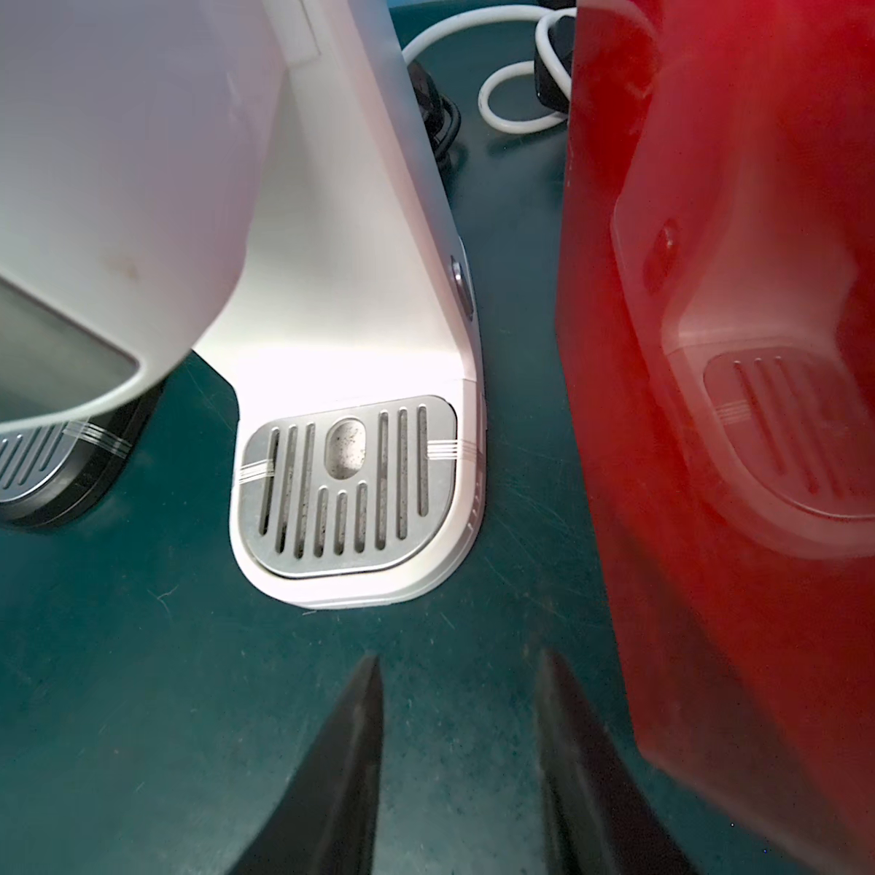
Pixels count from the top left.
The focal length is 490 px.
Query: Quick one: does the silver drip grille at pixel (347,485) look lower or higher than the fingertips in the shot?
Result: In the shot, the silver drip grille at pixel (347,485) appears higher than the fingertips.
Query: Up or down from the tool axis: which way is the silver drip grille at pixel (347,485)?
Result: It's down.
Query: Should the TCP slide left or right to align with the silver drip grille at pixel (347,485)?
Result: The silver drip grille at pixel (347,485)? left.
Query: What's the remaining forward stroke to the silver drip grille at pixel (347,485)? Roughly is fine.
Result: Roughly 0.12 m.
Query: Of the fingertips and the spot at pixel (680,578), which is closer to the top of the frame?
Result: The spot at pixel (680,578) is closer to the top edge than the fingertips.
